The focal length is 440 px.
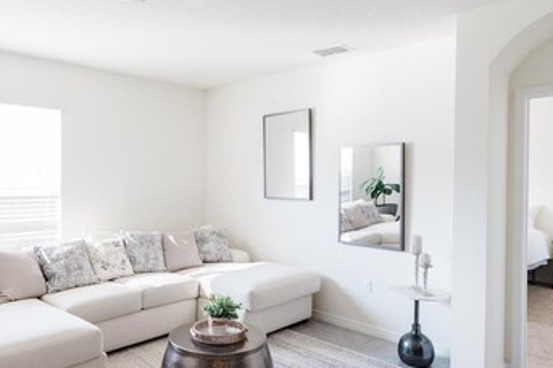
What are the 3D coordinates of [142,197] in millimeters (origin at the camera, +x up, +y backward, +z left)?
(-161, -4922, 1564)

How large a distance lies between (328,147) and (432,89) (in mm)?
1103

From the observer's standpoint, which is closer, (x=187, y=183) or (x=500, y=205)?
(x=500, y=205)

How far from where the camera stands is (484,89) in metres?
3.03

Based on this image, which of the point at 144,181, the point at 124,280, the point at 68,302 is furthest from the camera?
the point at 144,181

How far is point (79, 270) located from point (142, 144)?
5.89ft

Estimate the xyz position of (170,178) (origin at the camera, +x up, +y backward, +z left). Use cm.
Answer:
(6, -524, 132)

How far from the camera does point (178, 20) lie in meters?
3.17

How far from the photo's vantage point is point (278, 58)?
4.29m

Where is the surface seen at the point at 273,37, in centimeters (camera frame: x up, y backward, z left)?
(118, -363, 5)

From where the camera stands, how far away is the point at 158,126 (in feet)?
16.8

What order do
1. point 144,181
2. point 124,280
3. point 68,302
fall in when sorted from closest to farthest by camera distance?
point 68,302, point 124,280, point 144,181

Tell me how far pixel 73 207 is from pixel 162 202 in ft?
3.59

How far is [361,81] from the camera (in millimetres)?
4223

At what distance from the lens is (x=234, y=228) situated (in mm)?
5320

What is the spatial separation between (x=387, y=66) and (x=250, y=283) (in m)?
2.26

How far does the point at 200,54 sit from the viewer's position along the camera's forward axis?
4032 mm

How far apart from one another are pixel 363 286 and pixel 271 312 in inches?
35.2

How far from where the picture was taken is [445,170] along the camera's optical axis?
372cm

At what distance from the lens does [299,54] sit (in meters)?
4.14

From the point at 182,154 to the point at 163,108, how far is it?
60cm

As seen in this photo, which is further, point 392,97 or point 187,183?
point 187,183
